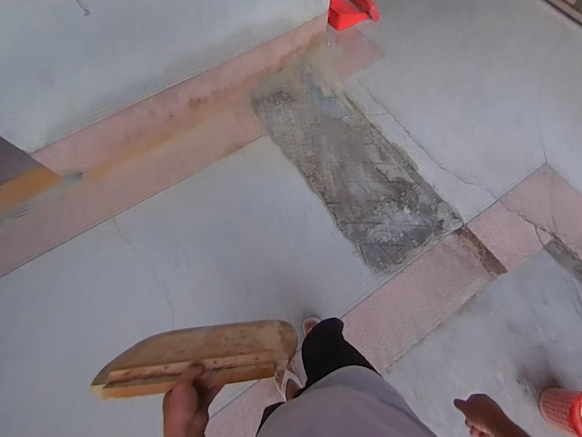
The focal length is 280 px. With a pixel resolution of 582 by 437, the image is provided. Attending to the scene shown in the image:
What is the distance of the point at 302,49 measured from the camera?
1888 mm

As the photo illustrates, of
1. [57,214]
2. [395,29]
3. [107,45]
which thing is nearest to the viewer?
[107,45]

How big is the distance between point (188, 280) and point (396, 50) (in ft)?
6.88

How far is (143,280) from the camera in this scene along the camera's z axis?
151.0 centimetres

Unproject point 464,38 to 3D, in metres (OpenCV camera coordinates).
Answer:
(1.296, -1.342, 2.071)

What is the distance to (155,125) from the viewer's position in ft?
5.47

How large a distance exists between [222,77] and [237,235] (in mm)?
980

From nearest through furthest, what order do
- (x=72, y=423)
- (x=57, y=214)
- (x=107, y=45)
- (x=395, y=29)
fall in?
(x=107, y=45) < (x=72, y=423) < (x=57, y=214) < (x=395, y=29)

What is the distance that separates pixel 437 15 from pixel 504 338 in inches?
91.15

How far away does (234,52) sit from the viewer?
1612mm

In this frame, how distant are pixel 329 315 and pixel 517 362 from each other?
1.00m

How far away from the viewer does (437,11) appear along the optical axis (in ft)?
7.13

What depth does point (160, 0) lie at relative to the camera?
1185mm

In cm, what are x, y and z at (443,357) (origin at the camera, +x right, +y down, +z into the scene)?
(78.5, 71.8, 143.4)

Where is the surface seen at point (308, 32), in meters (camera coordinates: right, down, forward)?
(0.113, -1.213, 1.816)

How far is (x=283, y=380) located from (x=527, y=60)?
2680mm

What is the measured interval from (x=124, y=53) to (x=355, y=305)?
1681 mm

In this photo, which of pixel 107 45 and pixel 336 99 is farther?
pixel 336 99

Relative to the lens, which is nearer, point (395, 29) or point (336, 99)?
point (336, 99)

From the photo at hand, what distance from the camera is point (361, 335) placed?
1442mm

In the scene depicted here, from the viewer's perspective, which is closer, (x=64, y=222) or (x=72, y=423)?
(x=72, y=423)

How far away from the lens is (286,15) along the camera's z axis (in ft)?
5.31

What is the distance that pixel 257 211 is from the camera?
1701 mm
